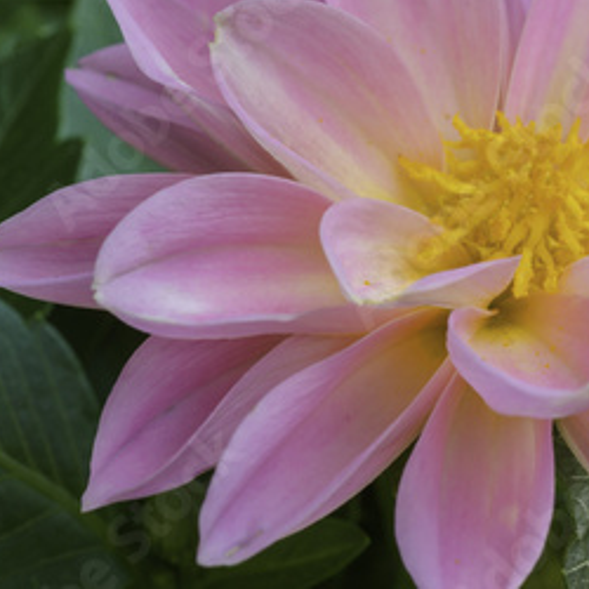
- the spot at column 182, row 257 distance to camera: 0.168 metres
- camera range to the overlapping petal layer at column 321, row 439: 0.168 metres
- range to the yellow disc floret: 0.188 metres
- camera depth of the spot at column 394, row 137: 0.189 metres
